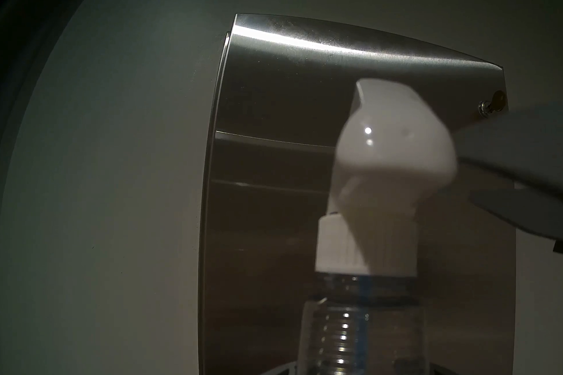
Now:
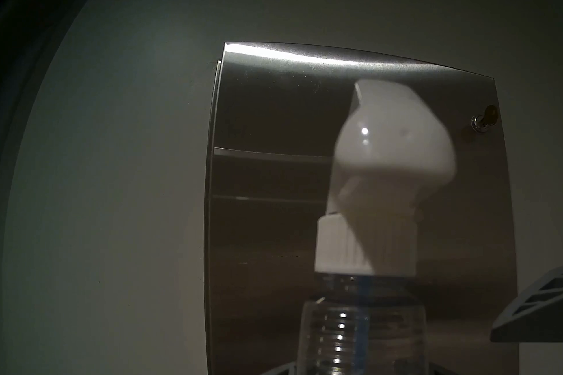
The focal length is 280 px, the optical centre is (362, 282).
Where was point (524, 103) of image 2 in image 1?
[532, 95]
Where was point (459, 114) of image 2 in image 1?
[466, 103]
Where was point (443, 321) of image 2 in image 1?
[446, 314]
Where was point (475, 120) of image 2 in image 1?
[482, 105]
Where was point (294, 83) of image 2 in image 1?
[298, 67]
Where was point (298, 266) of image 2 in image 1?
[300, 256]
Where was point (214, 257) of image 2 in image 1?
[212, 244]
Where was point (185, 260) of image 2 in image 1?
[184, 247]
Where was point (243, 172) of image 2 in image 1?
[244, 157]
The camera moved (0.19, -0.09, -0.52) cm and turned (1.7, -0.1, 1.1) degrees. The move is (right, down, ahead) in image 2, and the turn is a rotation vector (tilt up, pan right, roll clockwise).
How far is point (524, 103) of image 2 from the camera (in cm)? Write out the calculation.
In image 1: (532, 95)
Lens distortion: too large to triangulate
Depth ≈ 37.8 cm
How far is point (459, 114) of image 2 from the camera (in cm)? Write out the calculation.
In image 1: (466, 103)
Lens distortion: too large to triangulate
Depth ≈ 28.4 cm
